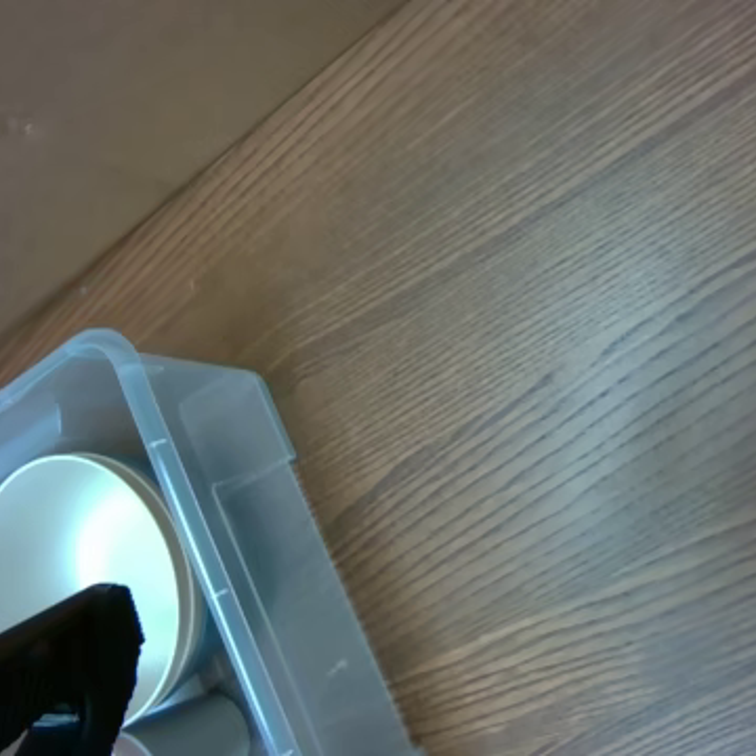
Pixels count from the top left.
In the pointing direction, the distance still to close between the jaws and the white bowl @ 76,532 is 28.7 centimeters.
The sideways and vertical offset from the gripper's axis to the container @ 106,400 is 20.5 centimeters left and 10.8 centimeters down.
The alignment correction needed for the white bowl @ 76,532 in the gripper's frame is 24.8 centimeters left and 20.7 centimeters down.
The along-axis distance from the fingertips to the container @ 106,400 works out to 28.4 centimeters.
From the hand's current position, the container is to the left.
